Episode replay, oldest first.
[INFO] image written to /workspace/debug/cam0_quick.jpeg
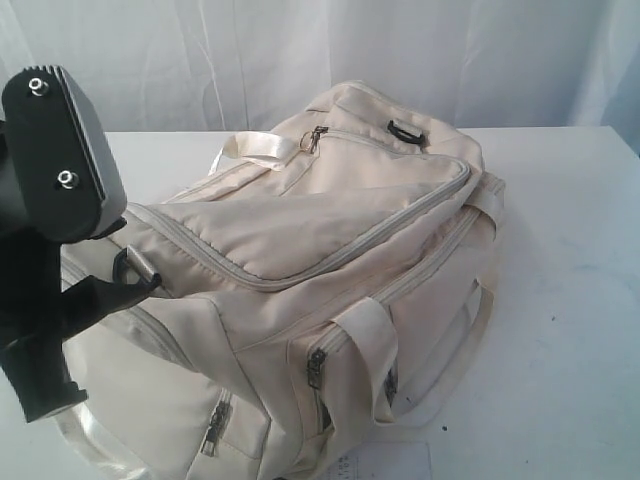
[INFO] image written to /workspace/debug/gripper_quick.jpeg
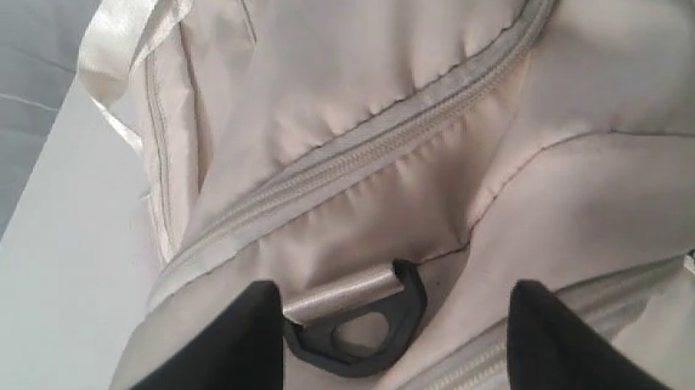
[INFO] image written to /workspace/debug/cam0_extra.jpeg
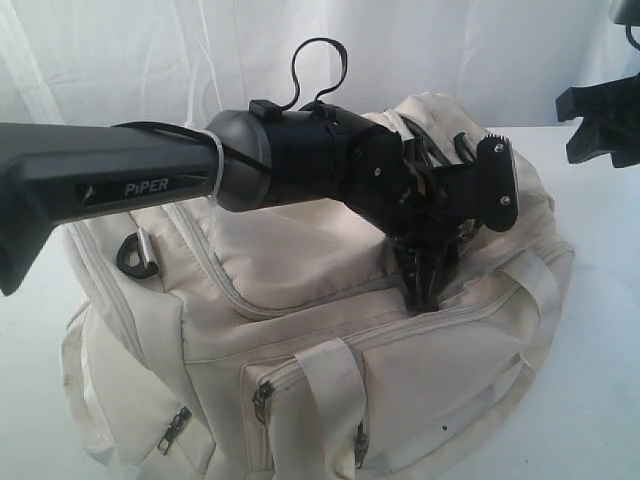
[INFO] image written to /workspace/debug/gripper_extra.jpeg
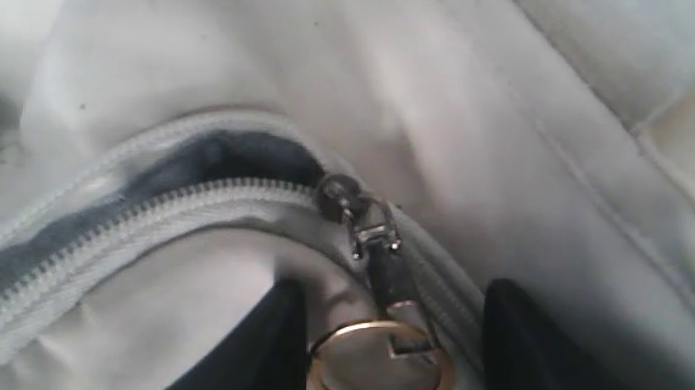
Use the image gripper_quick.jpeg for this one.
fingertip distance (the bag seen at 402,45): 10 cm
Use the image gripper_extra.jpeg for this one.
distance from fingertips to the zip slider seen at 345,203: 3 cm
